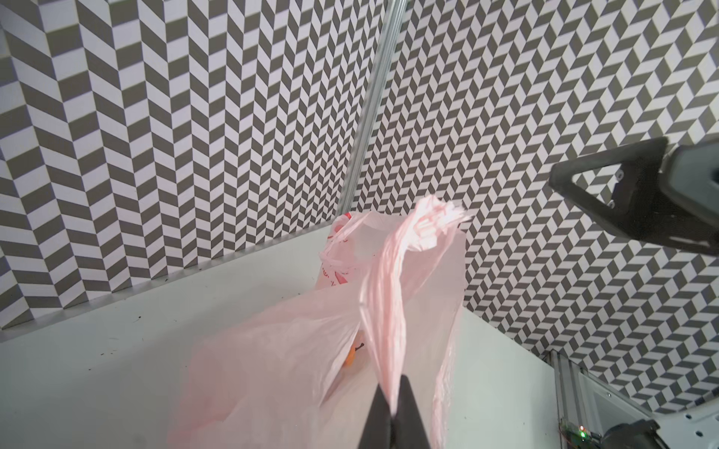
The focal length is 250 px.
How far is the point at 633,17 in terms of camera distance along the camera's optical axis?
43.4cm

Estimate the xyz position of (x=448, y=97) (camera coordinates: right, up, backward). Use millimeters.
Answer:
(159, 323, -602)

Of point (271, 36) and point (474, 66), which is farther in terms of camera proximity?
point (474, 66)

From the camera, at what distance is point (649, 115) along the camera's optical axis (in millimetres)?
463

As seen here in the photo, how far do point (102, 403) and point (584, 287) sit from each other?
86.1 cm

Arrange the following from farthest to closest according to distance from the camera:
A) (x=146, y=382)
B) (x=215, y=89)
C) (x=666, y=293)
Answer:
(x=666, y=293), (x=215, y=89), (x=146, y=382)

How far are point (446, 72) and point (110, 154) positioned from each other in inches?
24.51

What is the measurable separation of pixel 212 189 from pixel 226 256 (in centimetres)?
14.2

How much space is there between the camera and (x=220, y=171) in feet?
1.44

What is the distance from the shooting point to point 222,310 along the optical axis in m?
0.42

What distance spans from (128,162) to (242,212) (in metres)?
0.20

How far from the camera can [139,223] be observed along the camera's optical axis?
373 mm

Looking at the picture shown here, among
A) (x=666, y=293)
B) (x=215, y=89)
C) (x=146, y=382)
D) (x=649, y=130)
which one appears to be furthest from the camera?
(x=666, y=293)

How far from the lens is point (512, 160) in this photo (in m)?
0.58

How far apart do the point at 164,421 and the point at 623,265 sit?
2.750 feet

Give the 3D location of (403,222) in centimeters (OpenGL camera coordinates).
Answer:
(1.0, 0.8, -11.6)

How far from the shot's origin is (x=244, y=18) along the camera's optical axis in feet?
1.17

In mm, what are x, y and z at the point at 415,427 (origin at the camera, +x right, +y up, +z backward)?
(8, -45, -65)

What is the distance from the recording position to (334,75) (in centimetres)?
54.6

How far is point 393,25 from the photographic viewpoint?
59.0 cm

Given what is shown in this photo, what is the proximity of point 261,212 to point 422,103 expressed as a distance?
0.46m

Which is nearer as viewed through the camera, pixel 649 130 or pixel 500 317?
pixel 649 130
